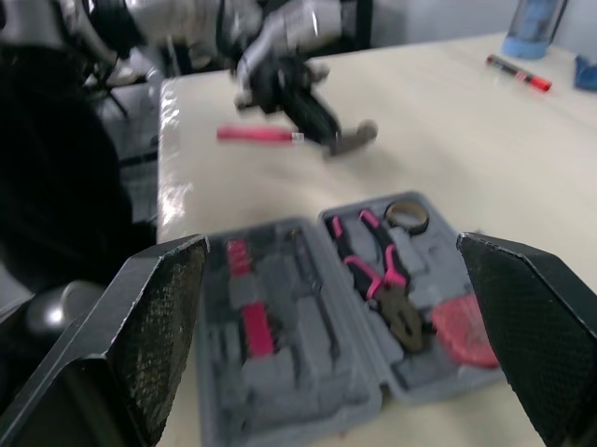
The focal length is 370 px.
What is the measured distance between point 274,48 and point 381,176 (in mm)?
185

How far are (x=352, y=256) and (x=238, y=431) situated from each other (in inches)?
6.52

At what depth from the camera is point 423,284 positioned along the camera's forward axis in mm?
304

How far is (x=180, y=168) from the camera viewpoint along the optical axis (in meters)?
0.481

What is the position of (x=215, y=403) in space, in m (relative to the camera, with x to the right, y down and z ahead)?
(-0.056, 0.124, 0.244)

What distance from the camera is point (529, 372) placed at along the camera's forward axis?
7.1 cm

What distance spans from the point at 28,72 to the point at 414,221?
39.6 cm

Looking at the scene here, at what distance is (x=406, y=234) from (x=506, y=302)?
10.75 inches

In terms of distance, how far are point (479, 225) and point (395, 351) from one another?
0.175 metres

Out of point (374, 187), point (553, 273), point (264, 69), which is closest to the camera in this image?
point (553, 273)

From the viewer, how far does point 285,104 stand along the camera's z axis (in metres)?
0.350

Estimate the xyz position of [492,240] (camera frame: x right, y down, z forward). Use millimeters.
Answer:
(47, 4, 87)

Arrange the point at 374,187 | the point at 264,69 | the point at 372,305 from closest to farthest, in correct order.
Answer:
the point at 372,305 → the point at 264,69 → the point at 374,187

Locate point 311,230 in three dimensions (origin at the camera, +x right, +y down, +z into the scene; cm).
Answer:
(1.3, 0.7, 35.1)

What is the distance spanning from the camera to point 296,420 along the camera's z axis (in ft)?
0.765

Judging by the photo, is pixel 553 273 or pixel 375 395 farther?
pixel 375 395

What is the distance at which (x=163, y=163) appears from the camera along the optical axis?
1.627 feet

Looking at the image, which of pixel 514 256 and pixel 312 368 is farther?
pixel 312 368

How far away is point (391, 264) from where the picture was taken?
12.27 inches

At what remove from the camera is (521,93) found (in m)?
0.565

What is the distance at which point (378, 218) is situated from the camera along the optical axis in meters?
0.363

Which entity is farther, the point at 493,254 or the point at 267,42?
the point at 267,42

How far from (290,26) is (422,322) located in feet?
0.912
